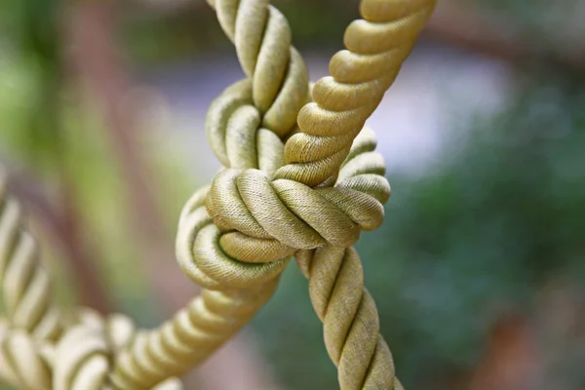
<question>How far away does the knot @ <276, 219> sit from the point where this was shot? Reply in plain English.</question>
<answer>Its depth is about 11.5 inches.</answer>
